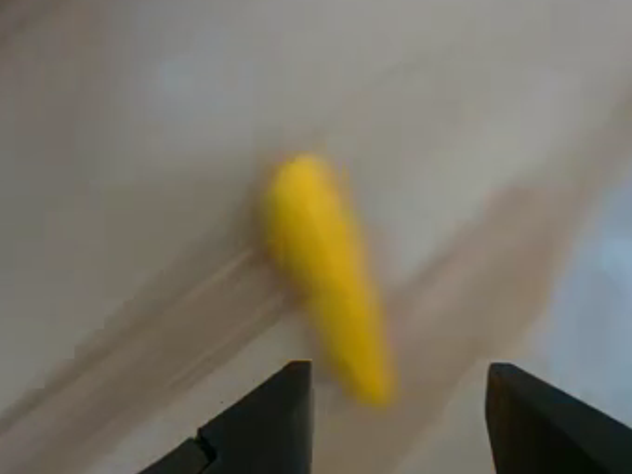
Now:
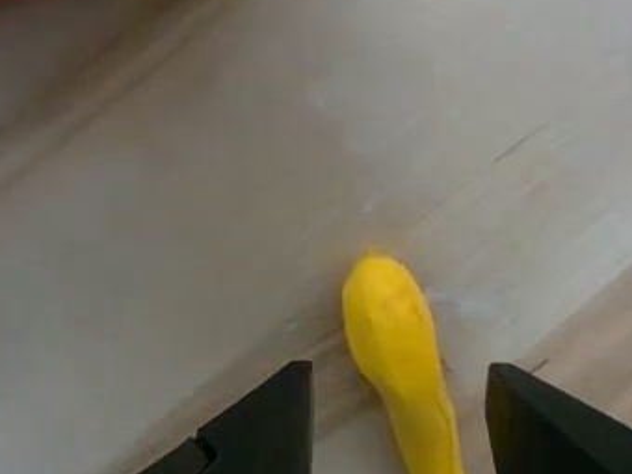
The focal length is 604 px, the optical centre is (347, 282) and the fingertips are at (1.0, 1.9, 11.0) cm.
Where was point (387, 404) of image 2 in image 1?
[314, 294]
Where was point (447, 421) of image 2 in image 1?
[371, 311]
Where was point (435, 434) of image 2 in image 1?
[360, 316]
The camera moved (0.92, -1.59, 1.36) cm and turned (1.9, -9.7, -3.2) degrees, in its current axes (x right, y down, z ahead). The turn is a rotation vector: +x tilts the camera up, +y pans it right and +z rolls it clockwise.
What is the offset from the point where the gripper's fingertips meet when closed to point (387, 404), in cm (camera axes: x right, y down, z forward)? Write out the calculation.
In image 1: (314, 294)
Lens distortion: small
With the camera's turn undone = (314, 294) rotated by (-1.9, 9.7, 3.2) degrees = (415, 315)
Disparity in y = 315 - 404 = -89 px
Pixels from centre = 315 - 282 = 33 px
Depth = (focal length * move down - pixels from centre * move ahead) / disparity = (604 * (-1.59) - 33 * 1.36) / (-89) = (-960.36 - 44.88) / (-89) = -1005.24 / (-89) = 11.3 cm
Right of the camera = (x - centre x) * depth / focal length = (387 - 347) * 11.3 / 604 = 0.7 cm
Down from the camera = (y - centre y) * depth / focal length = (404 - 282) * 11.3 / 604 = 2.3 cm
From the fingertips = (right, down, depth) - fingertips = (0.7, 2.3, 11.3) - (1.0, 1.9, 11.0) = (-0.3, 0.4, 0.3) cm
Between the fingers? yes
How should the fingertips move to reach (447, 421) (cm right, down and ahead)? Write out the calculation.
In image 1: (371, 311)
Lens distortion: small
With the camera's turn undone = (371, 311) rotated by (-1.9, 9.7, 3.2) degrees = (473, 336)
Disparity in y = 336 - 421 = -85 px
Pixels from centre = 336 - 282 = 54 px
Depth = (focal length * move down - pixels from centre * move ahead) / disparity = (604 * (-1.59) - 54 * 1.36) / (-85) = (-960.36 - 73.44) / (-85) = -1033.8 / (-85) = 12.2 cm
Right of the camera = (x - centre x) * depth / focal length = (447 - 347) * 12.2 / 604 = 2.0 cm
Down from the camera = (y - centre y) * depth / focal length = (421 - 282) * 12.2 / 604 = 2.8 cm
From the fingertips = (right, down, depth) - fingertips = (2.0, 2.8, 12.2) - (1.0, 1.9, 11.0) = (1.0, 0.9, 1.2) cm
Between the fingers? maybe
